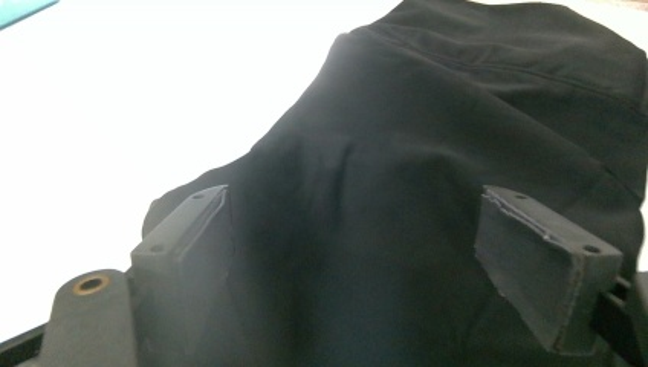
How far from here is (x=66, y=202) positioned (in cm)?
20.1

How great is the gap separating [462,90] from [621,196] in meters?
0.10

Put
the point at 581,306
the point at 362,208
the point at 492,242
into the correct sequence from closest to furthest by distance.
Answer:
the point at 581,306 → the point at 492,242 → the point at 362,208

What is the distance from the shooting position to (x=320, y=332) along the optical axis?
122 mm

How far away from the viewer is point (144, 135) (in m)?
0.23

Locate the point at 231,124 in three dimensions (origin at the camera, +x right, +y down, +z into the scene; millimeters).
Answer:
(-64, -41, 233)

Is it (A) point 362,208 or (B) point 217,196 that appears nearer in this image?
(B) point 217,196

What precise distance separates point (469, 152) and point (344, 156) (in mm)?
72

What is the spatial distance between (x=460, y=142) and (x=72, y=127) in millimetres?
266

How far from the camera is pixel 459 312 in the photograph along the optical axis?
0.424ft

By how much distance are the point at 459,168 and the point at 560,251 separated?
113 mm

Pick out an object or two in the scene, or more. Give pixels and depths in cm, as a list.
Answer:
- black cloth (459, 115): 20.2 cm

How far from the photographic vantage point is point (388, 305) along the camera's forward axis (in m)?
0.13

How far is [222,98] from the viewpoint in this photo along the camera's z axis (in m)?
0.25

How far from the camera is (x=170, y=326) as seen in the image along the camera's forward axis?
6.6 centimetres

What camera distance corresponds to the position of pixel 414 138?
0.641ft

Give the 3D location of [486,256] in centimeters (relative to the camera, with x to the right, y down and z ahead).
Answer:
(4.4, 2.0, 9.0)

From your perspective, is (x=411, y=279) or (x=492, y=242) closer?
(x=492, y=242)
